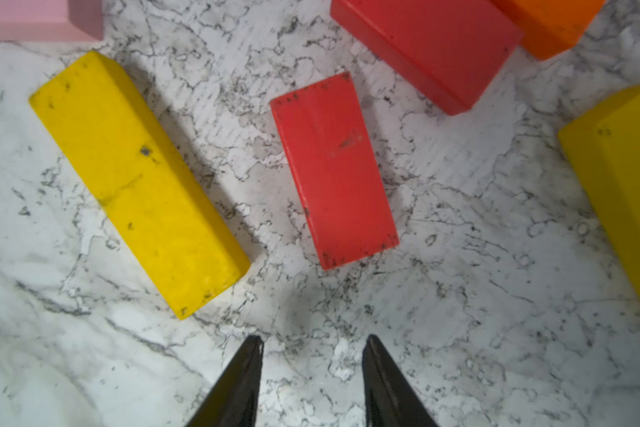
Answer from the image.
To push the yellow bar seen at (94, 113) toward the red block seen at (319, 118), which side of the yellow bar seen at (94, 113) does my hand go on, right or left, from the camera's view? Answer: Left
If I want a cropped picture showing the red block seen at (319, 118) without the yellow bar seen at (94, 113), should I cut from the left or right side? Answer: Left
